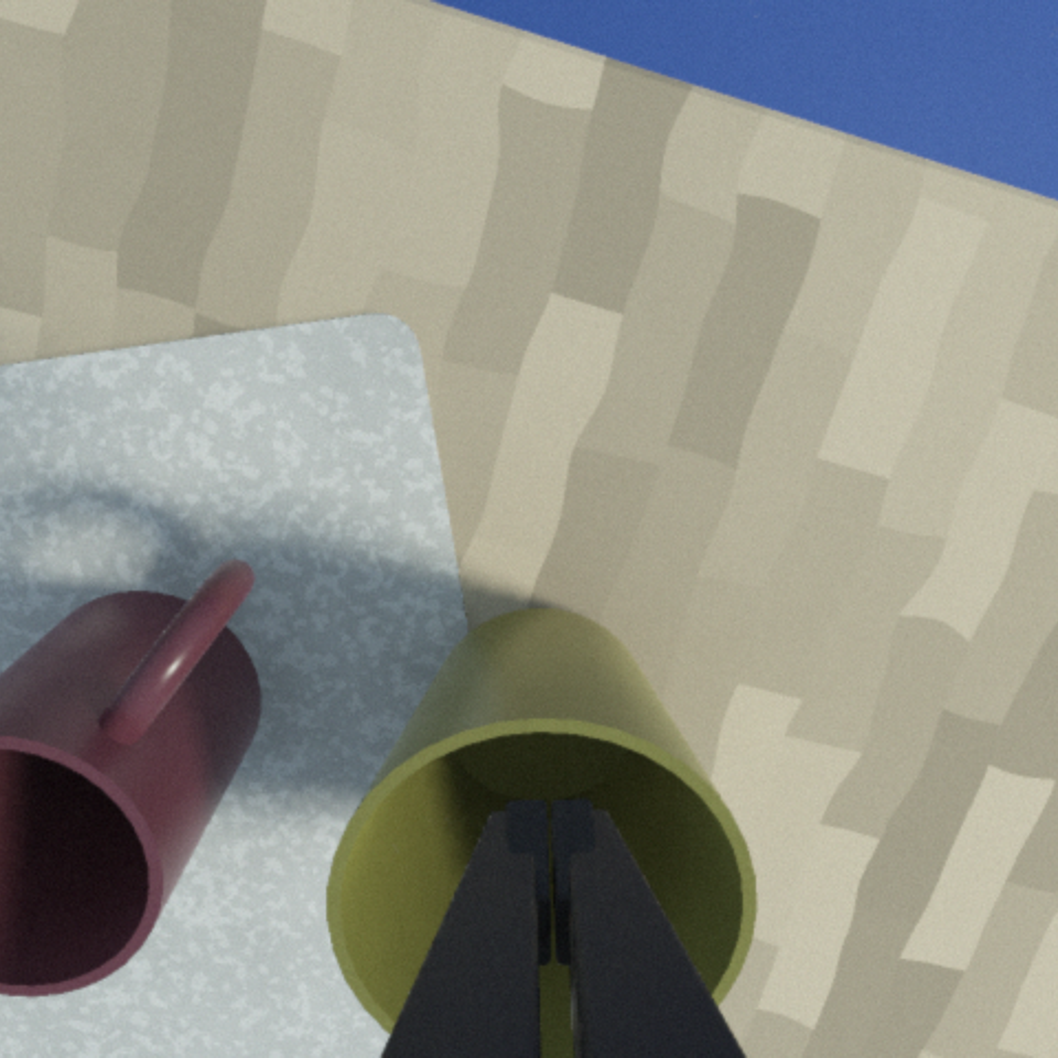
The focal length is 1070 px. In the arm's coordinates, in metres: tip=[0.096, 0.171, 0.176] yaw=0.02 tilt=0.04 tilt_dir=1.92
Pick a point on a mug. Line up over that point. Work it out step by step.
Mug: pixel (38, 834)
Where the gripper would land: (542, 531)
Error right in the image ≈ -0.134 m
Error up in the image ≈ -0.071 m
Image right, in the arm's axes = (cos(yaw), sin(yaw)) = (cos(0.02), sin(0.02)) = (1.000, 0.020)
Image up, in the arm's axes = (-sin(yaw), cos(yaw)) = (-0.020, 1.000)
Move = error right × image right + error up × image up = -0.134 × (1.000, 0.020) + (-0.071) × (-0.020, 1.000) = (-0.133, -0.074) m
Target = tip + move = (0.096, 0.171) + (-0.133, -0.074) = (-0.037, 0.097) m
Length of the move = √((-0.133)² + (-0.074)²) = 0.152 m
Lined up to begin with (within 0.02 m)? 0.152 ≥ 0.02, so no
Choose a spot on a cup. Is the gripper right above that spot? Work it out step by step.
Cup: pixel (461, 787)
Where the gripper would land: (542, 531)
Error right in the image ≈ -0.023 m
Error up in the image ≈ -0.074 m
Image right, in the arm's axes = (cos(yaw), sin(yaw)) = (cos(0.02), sin(0.02)) = (1.000, 0.020)
Image up, in the arm's axes = (-sin(yaw), cos(yaw)) = (-0.020, 1.000)
Move = error right × image right + error up × image up = -0.023 × (1.000, 0.020) + (-0.074) × (-0.020, 1.000) = (-0.022, -0.074) m
Target = tip + move = (0.096, 0.171) + (-0.022, -0.074) = (0.074, 0.097) m
Length of the move = √((-0.022)² + (-0.074)²) = 0.077 m
Lined up (within 0.02 m)? 0.077 ≥ 0.02, so no
